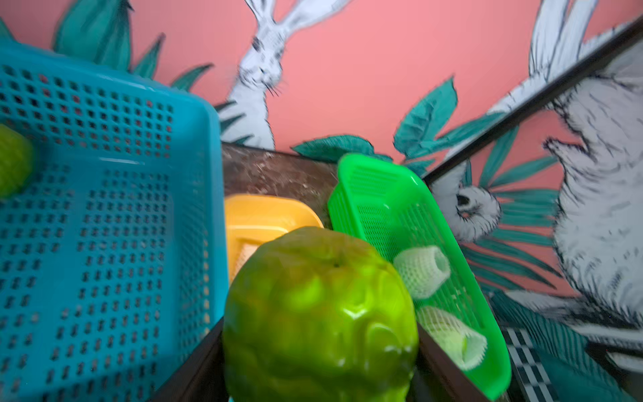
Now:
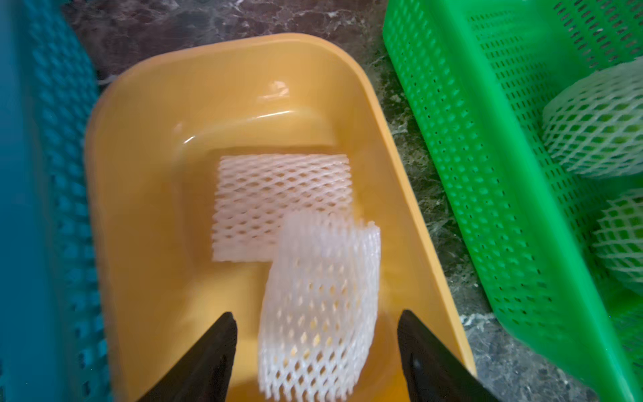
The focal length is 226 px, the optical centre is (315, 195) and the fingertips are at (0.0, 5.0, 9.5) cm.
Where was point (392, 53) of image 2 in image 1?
[331, 214]
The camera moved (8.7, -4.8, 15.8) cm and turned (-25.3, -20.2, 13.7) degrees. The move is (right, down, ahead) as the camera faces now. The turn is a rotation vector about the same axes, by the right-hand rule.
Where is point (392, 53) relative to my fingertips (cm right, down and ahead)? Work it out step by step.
Same point in image 1: (331, 214)
Lens distortion: small, but non-square pixels can throw off triangulation
Estimated depth ≈ 20.5 cm
Right of the camera ≈ 7.0 cm
Down from the camera ≈ -12.0 cm
From the fingertips = (right, down, depth) - fingertips = (7.0, -12.0, 20.5) - (0.0, 5.0, 9.5) = (7.0, -17.0, 11.0) cm
Would closing now pinch that exact spot? no
